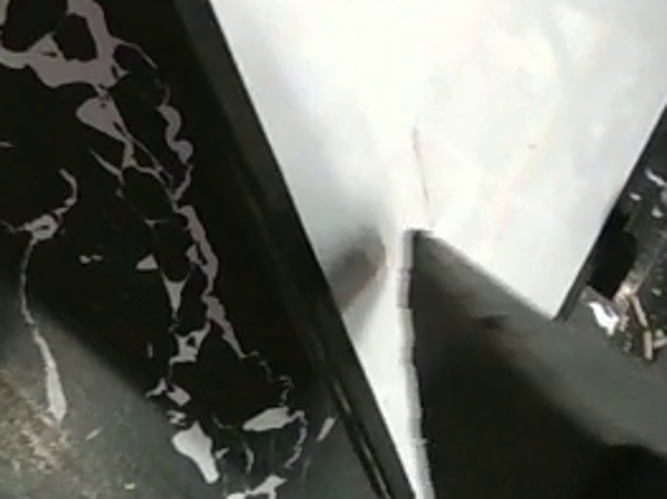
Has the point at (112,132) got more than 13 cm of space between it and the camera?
yes
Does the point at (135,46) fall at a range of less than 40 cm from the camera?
yes
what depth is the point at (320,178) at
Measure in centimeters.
Close to 13.8 cm.
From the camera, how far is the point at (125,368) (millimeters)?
Somewhere near 208 mm.
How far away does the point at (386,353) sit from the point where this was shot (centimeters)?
Approximately 17.1 cm.
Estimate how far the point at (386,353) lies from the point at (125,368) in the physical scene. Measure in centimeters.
Around 6.4 cm.
